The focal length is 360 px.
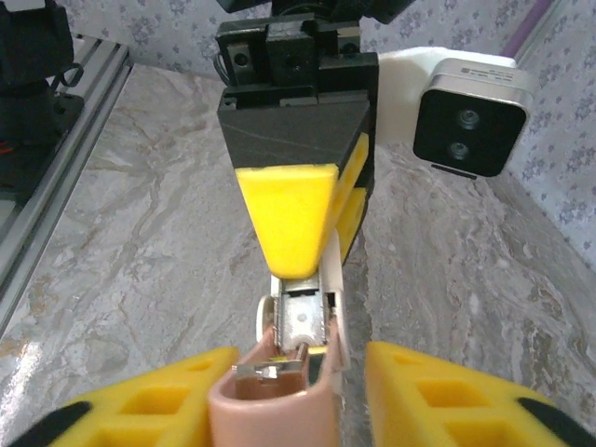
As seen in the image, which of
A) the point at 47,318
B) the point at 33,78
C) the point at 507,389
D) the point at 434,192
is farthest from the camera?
the point at 434,192

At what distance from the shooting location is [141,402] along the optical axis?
0.070m

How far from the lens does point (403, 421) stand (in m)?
0.063

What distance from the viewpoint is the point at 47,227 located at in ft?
1.107

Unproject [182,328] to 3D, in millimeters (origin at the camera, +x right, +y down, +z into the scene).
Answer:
(-98, 88, 304)

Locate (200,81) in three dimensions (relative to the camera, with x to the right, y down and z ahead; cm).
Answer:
(-16.9, -24.4, 62.0)

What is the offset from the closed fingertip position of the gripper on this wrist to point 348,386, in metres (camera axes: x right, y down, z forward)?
(0.041, 0.103, 0.217)

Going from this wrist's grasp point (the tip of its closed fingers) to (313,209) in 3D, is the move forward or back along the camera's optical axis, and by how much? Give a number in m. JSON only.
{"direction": "forward", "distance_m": 0.022}

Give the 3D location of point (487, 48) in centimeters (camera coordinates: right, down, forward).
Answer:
(37.5, -34.8, 71.7)

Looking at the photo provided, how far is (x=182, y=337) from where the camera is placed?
299 millimetres

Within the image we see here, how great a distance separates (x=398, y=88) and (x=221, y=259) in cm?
25.5

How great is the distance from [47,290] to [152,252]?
0.289ft

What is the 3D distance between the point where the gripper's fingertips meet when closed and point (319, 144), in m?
0.069

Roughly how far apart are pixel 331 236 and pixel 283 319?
4.1cm

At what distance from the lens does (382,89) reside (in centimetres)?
16.9

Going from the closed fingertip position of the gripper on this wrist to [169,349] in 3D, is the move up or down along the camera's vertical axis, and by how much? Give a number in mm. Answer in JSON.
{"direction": "down", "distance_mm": 65}

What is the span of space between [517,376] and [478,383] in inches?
14.72

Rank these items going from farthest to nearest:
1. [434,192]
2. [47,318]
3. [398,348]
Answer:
[434,192], [47,318], [398,348]

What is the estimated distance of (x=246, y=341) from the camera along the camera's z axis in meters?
0.313

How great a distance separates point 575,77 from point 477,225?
338 mm

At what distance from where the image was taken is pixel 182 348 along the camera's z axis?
11.50 inches

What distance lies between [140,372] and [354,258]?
0.248 meters

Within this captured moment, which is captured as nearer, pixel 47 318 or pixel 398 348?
pixel 398 348

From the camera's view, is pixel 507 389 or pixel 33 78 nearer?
pixel 507 389

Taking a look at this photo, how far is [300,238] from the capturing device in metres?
0.118

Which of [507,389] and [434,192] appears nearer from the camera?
[507,389]

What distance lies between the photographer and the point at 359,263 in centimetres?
41.9
